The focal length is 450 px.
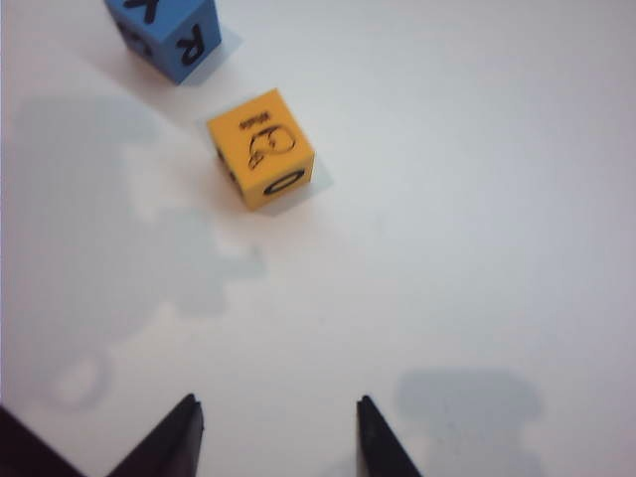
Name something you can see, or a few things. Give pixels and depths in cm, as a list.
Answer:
- yellow block (260, 149): 27.5 cm
- blue block (170, 34): 28.9 cm

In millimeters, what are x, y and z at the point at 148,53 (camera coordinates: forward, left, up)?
(317, 122, 128)

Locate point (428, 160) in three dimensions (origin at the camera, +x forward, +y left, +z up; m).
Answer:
(0.335, -0.078, 0.057)

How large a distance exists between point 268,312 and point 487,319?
150mm

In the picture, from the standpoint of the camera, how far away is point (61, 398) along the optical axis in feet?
0.921

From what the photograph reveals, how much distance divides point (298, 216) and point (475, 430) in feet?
0.605

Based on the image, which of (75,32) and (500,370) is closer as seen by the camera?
(500,370)

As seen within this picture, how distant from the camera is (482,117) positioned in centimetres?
34.6

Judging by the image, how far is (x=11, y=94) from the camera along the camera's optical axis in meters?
0.322

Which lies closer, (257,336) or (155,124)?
(257,336)

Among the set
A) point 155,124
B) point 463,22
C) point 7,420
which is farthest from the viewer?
point 463,22

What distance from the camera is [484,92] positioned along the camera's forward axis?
0.351 m

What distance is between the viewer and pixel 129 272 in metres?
0.301

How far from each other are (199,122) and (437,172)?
17.8cm

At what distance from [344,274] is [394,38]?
0.629 feet

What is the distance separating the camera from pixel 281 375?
0.294 metres

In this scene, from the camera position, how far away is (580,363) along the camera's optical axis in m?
0.311

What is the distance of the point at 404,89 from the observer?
347 millimetres
